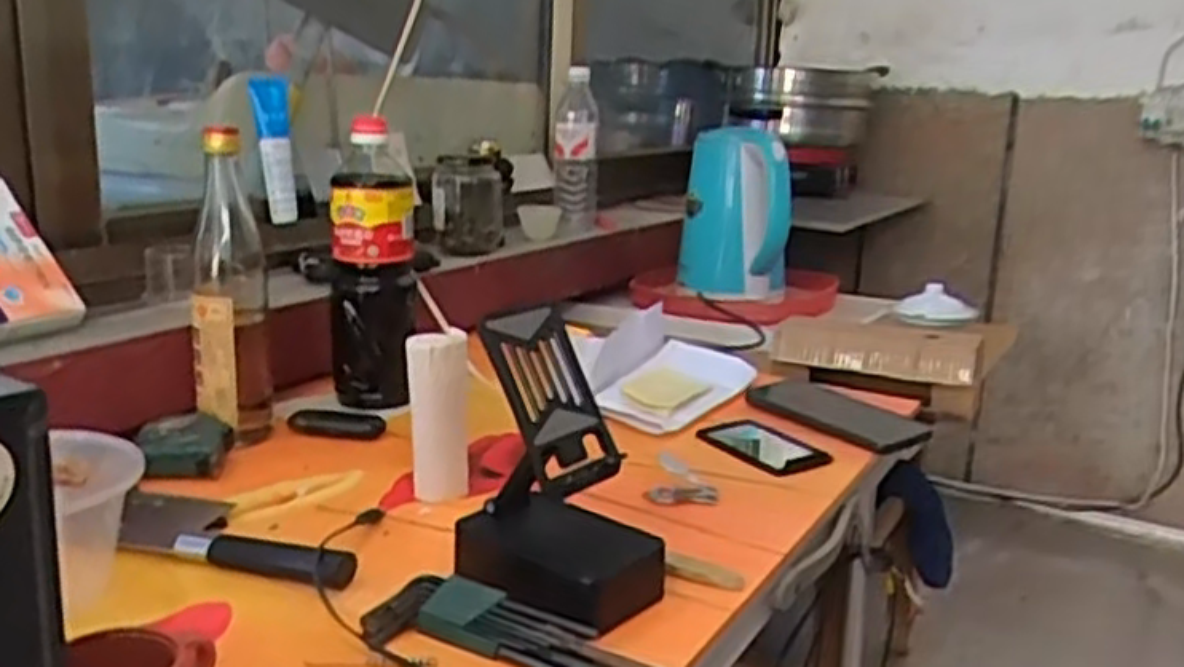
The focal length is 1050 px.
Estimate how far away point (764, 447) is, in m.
0.883
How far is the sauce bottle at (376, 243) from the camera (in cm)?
96.5
